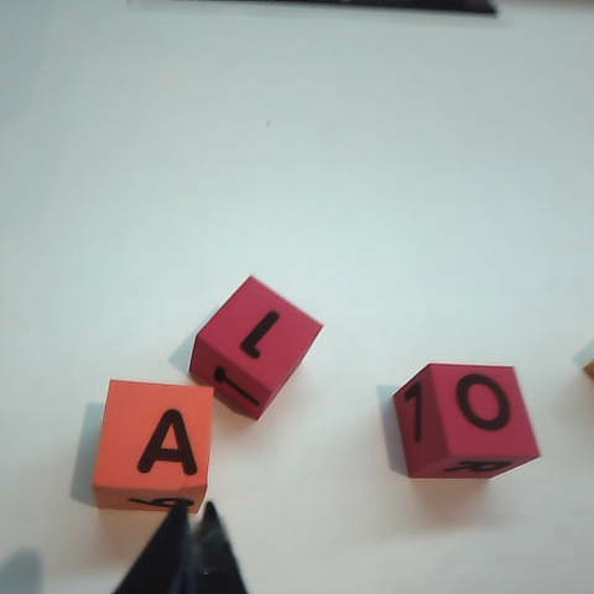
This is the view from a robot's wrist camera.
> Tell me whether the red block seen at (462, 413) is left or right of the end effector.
right
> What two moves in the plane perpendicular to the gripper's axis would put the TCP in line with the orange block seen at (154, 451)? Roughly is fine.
4 cm to the left, then 11 cm down
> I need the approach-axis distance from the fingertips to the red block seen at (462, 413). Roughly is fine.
approx. 17 cm
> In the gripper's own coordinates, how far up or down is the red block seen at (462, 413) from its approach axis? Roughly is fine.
12 cm down
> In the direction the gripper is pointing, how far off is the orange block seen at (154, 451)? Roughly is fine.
approx. 13 cm
